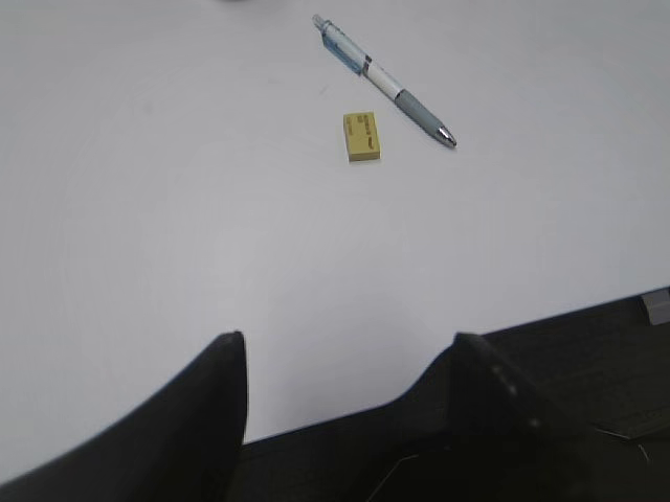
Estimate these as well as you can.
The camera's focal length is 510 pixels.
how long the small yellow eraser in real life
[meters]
0.034

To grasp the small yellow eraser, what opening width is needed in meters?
0.022

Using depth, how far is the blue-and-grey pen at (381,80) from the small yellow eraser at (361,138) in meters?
0.054

